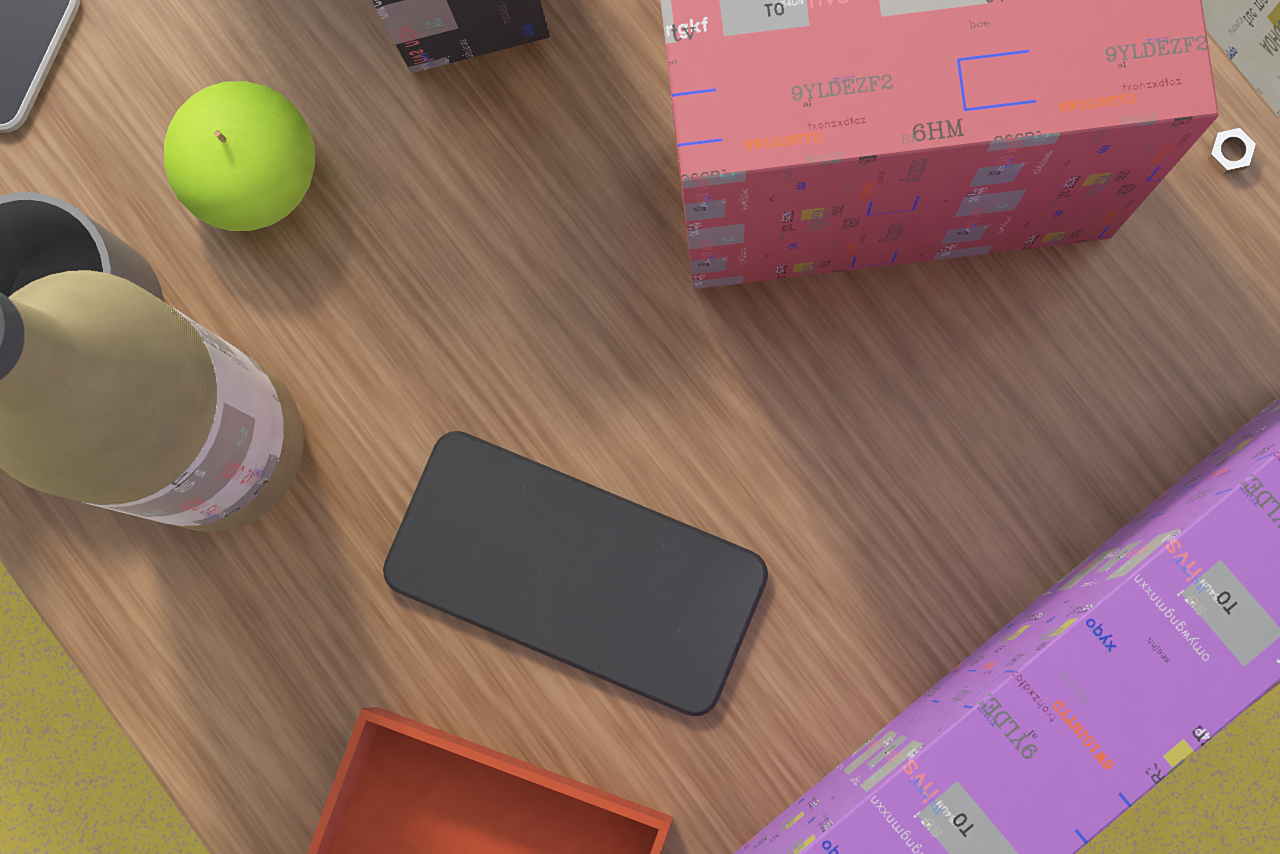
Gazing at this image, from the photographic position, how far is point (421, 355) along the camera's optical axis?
891 millimetres

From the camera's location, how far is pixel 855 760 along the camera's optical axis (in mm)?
823

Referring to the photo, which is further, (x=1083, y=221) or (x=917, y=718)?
(x=1083, y=221)

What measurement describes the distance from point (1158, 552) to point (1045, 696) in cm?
5.8

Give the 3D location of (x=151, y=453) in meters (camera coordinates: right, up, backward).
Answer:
(-0.161, -0.009, -0.697)

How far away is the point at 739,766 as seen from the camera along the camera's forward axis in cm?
86.6

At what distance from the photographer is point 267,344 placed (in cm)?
89.4

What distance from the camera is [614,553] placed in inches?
34.23

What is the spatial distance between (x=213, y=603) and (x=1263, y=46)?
84.3 centimetres

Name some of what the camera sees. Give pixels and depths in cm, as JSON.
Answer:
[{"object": "nut", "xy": [1237, 139], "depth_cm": 88.0}, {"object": "phone", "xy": [576, 573], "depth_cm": 86.9}]

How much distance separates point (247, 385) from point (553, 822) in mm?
221

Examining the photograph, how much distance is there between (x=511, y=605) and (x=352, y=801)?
103 millimetres

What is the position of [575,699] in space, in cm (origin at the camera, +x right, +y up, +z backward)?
(-2.7, -11.2, -87.2)

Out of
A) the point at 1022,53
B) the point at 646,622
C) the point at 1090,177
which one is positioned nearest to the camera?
the point at 1022,53

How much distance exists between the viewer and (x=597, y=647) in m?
0.865

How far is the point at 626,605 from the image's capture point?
0.867m

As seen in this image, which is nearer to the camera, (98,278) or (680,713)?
(98,278)

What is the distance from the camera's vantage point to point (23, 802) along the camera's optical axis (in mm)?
1715
